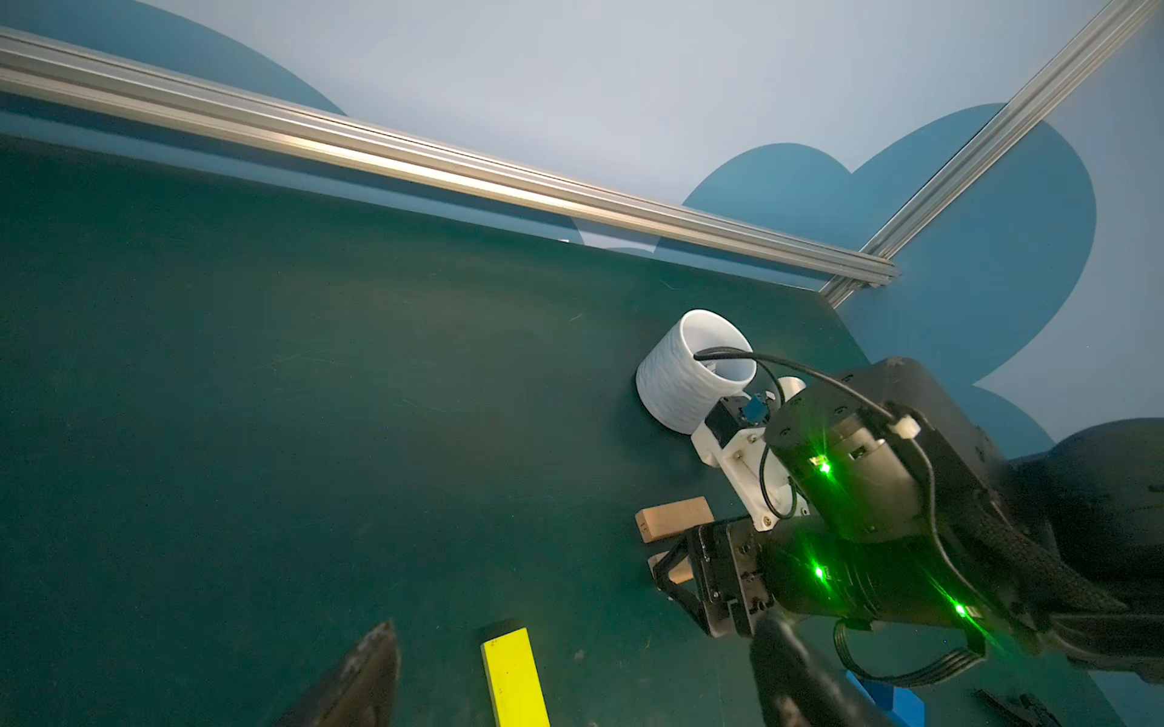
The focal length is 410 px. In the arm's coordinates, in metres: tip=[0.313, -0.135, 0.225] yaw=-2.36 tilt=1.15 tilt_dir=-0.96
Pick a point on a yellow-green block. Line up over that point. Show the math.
Yellow-green block: pixel (511, 670)
Spot straight below the gripper: (448, 702)
Offset right in the picture ≈ 0.034 m
Offset up in the picture ≈ 0.016 m
Picture right, in the arm's axes = (cos(yaw), sin(yaw)) = (cos(-2.36), sin(-2.36)) = (-0.710, -0.704)
Picture up, in the arm's axes = (-sin(yaw), cos(yaw)) = (0.704, -0.710)
Move = offset right × picture right + offset up × picture up = 0.034 × (-0.710, -0.704) + 0.016 × (0.704, -0.710) = (-0.013, -0.035) m
Goal = tip + move = (0.313, -0.135) + (-0.013, -0.035) = (0.300, -0.170) m
Length of the move = √((-0.013)² + (-0.035)²) = 0.037 m
Lined up before the move (within 0.02 m)? 0.037 ≥ 0.02, so no
